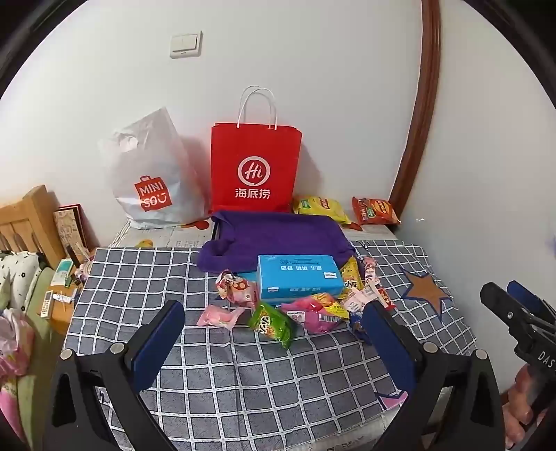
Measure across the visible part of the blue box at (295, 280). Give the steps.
Actual size ≈ 16.0 cm
Endpoints: (256, 280), (343, 280)
Apparent size = 343 - 256 = 87 px
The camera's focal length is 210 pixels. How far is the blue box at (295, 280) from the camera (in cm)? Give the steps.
Distance = focal length * actual size / apparent size = 210 * 16.0 / 87 = 38.6 cm
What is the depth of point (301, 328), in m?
0.349
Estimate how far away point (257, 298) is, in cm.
38.4
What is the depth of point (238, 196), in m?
0.577
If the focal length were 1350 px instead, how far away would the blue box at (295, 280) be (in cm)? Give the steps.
Distance = focal length * actual size / apparent size = 1350 * 16.0 / 87 = 248.3 cm
